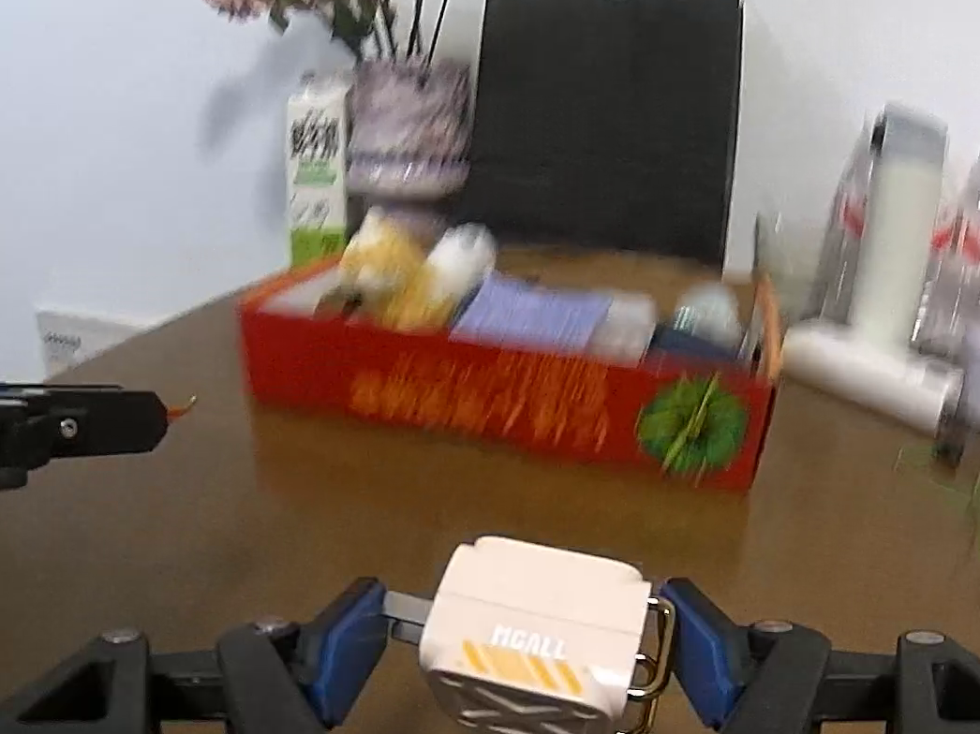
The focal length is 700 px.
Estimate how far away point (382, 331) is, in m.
0.38
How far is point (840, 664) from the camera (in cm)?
8.9
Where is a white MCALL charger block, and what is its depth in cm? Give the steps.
Position in the image: (538, 642)
Edges: (426, 616), (636, 666)
Apparent size = √((636 − 426)² + (666 − 616)²) = 216 px
True size ≈ 3.8 cm
Depth = focal length × true size ÷ apparent size = 700 × 3.8 ÷ 216 = 12.3 cm
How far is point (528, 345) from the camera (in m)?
0.36
